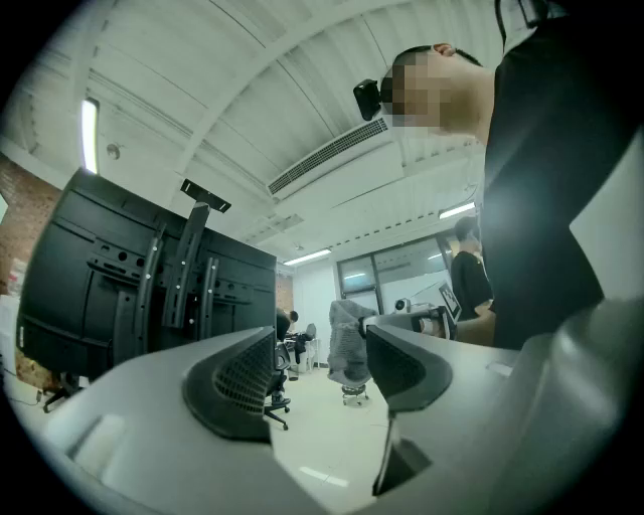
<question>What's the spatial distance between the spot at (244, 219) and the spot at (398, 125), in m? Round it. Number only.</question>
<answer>2.62</answer>
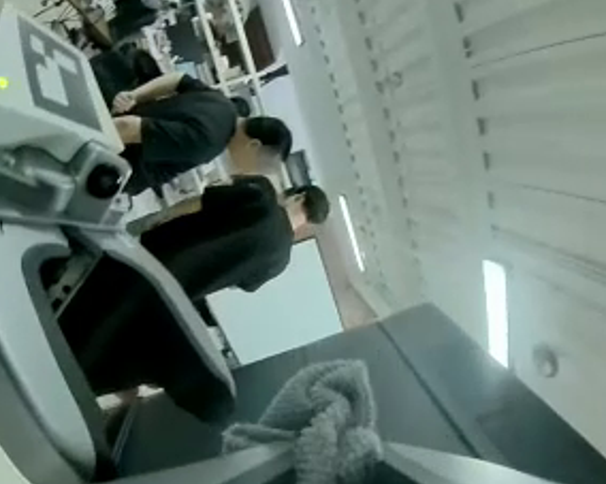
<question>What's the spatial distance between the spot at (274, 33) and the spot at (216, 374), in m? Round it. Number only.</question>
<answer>5.40</answer>
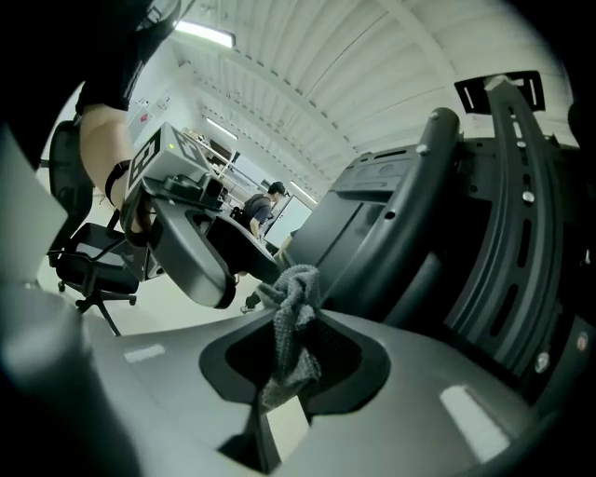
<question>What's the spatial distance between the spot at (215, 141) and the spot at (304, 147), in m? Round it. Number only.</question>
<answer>3.33</answer>
